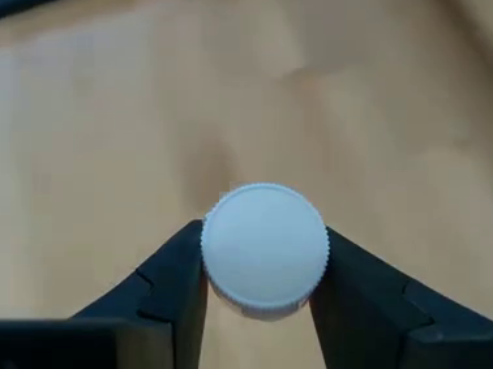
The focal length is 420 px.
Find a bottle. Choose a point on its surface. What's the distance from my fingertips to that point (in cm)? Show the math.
Where the fingertips would meet: pixel (261, 243), depth ≈ 11.0 cm
Bottle: pixel (265, 250), depth ≈ 8.6 cm
Forward = object depth − fingertip depth = 8.6 − 11.0 = -2.4 cm
Right of the fingertips ≈ -0.1 cm
Down from the fingertips ≈ -0.3 cm
Distance = √(forward² + right² + down²) = √((-2.4)² + (-0.1)² + (-0.3)²) = 2.4 cm
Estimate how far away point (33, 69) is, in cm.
44.3
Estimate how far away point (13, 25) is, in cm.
47.3
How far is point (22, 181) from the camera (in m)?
0.390
